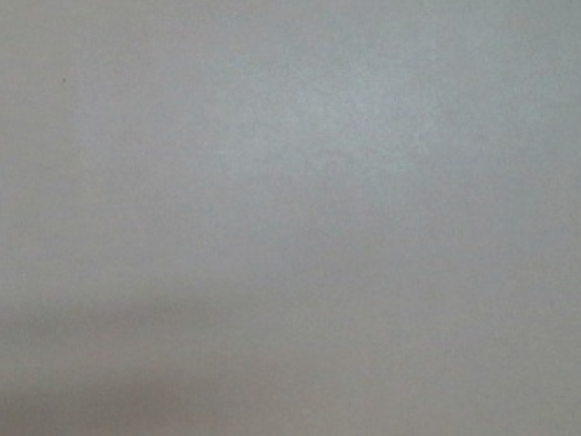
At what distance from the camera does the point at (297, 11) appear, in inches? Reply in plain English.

The estimated depth of the point at (297, 11) from the camera is 24.9 inches.

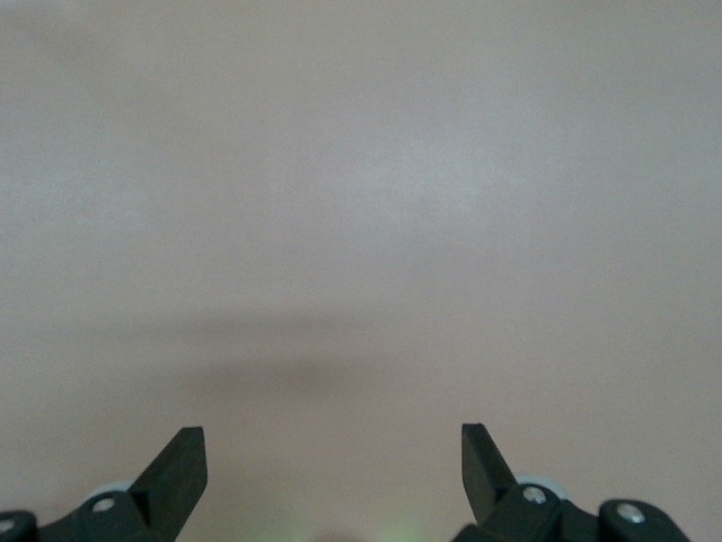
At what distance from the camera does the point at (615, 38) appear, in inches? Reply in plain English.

The estimated depth of the point at (615, 38) from the camera is 24.3 inches.

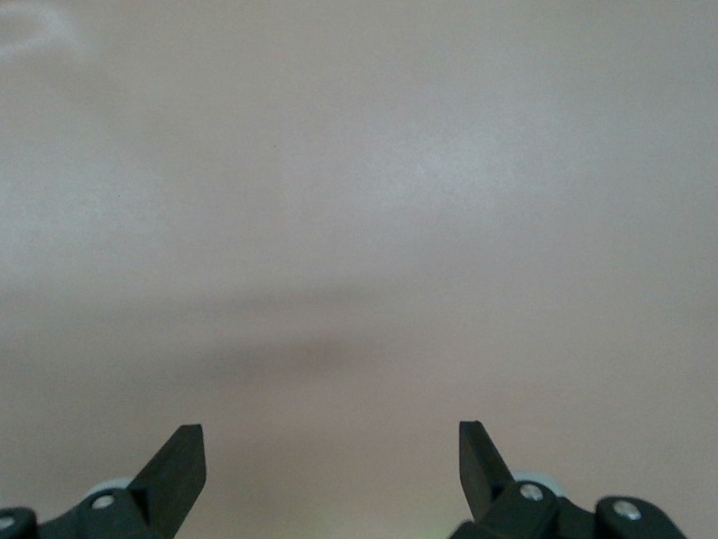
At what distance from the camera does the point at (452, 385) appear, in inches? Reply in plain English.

The estimated depth of the point at (452, 385) from the camera is 26.0 inches.

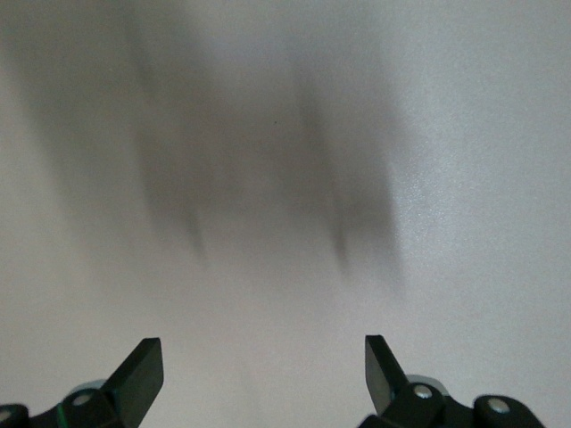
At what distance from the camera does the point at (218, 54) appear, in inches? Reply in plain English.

The estimated depth of the point at (218, 54) from the camera is 7.8 inches.

